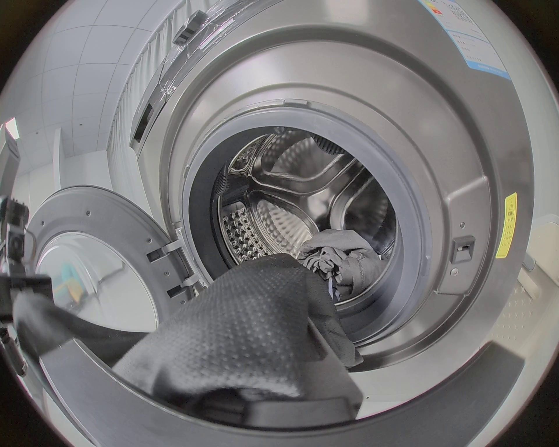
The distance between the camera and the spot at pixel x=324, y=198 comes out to 38.8cm.
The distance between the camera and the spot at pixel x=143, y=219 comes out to 21.4cm.
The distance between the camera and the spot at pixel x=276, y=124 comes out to 11.4cm.
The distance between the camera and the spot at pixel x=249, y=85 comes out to 11.2cm.
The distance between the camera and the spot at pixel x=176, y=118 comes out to 16.2cm.
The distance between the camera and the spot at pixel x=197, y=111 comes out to 14.8cm.
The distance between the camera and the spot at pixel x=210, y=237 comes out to 26.5cm.
